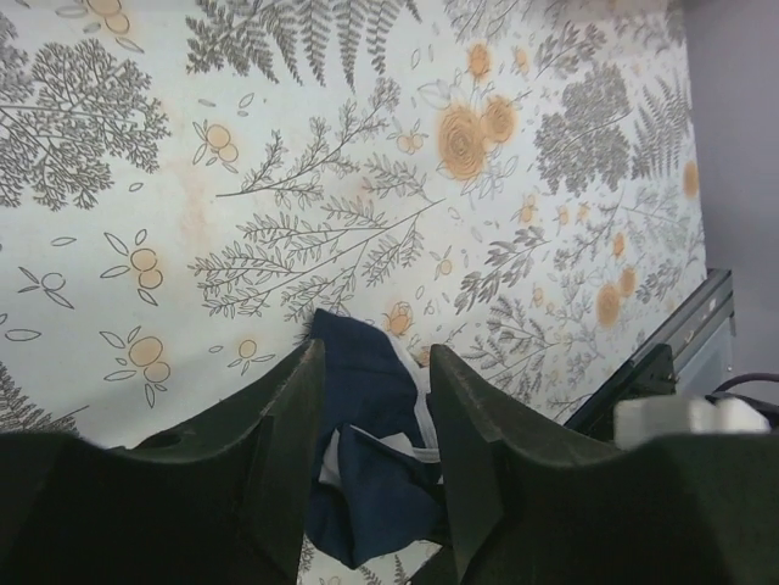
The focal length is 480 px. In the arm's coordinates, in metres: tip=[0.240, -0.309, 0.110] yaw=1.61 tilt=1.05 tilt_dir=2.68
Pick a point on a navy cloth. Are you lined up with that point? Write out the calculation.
Navy cloth: at (382, 508)
Spot straight below the gripper: (252, 334)
Offset right in the image ≈ 0.048 m
Offset up in the image ≈ -0.080 m
Image right, in the arm's axes = (cos(yaw), sin(yaw)) = (cos(1.61), sin(1.61)) = (-0.039, 0.999)
Image up, in the arm's axes = (-sin(yaw), cos(yaw)) = (-0.999, -0.039)
Move = offset right × image right + offset up × image up = 0.048 × (-0.039, 0.999) + (-0.080) × (-0.999, -0.039) = (0.078, 0.051) m
Target = tip + move = (0.240, -0.309) + (0.078, 0.051) = (0.318, -0.258) m
Length of the move = √(0.078² + 0.051²) = 0.093 m
Lined up (within 0.02 m)? 0.093 ≥ 0.02, so no
